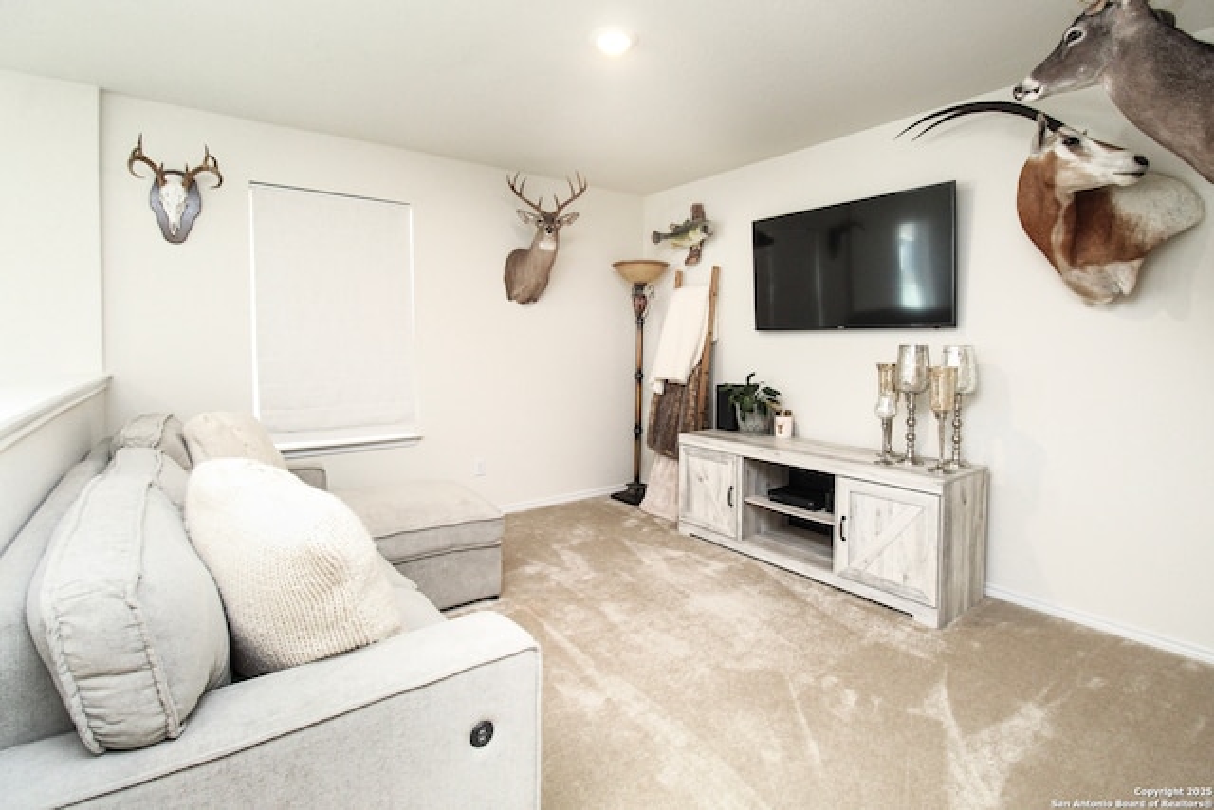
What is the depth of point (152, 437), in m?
2.359
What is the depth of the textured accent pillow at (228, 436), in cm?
235.5
